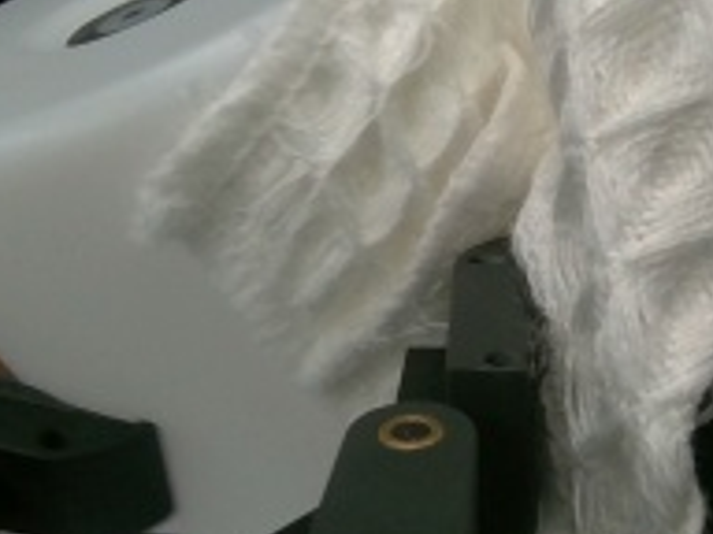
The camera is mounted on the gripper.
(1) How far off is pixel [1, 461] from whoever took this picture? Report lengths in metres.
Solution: Roughly 0.111 m from the viewpoint.
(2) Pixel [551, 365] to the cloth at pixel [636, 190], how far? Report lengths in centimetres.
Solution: Roughly 2.1 cm.
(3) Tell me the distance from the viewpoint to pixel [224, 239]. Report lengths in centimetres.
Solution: Pixel [224, 239] sits about 10.0 cm away.
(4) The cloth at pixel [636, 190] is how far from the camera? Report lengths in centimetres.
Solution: It's about 7.4 cm away.
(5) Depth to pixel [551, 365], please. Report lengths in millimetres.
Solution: About 83 mm from the camera.
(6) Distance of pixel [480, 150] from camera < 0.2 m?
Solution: Yes
